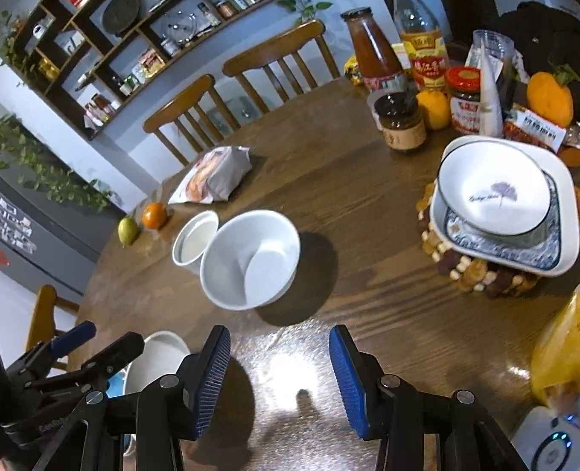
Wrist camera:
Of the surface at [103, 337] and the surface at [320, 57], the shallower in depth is the surface at [103, 337].
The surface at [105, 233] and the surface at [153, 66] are one thousand one millimetres apart.
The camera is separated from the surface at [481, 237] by one hundred eighty-four millimetres.
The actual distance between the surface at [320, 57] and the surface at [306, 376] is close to one thousand four hundred fifty-six millimetres.
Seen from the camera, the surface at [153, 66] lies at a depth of nine hundred fifty-one millimetres.
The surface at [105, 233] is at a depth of one thousand three hundred eighteen millimetres.
